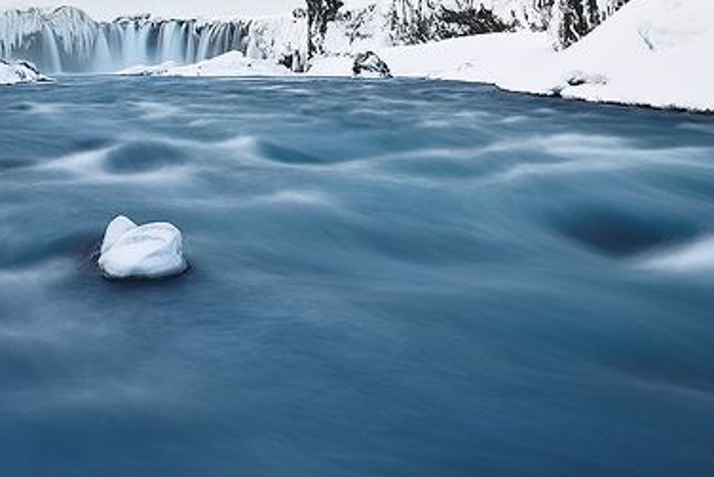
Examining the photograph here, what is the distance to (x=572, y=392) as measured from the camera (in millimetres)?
4029

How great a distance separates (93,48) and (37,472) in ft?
232

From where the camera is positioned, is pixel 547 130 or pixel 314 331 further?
pixel 547 130

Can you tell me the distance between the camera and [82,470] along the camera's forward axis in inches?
123

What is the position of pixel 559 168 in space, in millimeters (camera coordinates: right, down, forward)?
(2776, -965, 9979)

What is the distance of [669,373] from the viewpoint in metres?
4.34

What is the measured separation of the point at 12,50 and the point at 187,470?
73779 mm

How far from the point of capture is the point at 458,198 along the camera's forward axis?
885cm

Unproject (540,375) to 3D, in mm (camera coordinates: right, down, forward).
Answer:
(1070, 801, 4229)

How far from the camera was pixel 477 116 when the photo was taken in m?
16.2

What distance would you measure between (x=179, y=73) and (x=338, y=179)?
35961mm

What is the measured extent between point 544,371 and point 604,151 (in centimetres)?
753

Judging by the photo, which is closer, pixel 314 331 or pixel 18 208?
pixel 314 331

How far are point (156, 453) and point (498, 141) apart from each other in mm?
10304

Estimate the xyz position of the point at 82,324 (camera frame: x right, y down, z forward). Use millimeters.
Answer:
(-1824, 568, 4712)

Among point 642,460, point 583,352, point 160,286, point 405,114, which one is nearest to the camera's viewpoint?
point 642,460

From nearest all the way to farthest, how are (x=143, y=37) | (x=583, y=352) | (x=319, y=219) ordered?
(x=583, y=352)
(x=319, y=219)
(x=143, y=37)

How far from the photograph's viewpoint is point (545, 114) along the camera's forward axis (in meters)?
15.8

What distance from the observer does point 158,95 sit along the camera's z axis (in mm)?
24124

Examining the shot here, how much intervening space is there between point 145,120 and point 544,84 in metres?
10.8

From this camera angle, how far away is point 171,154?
11.8m

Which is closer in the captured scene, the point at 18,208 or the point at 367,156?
the point at 18,208

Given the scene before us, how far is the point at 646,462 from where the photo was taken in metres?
3.32
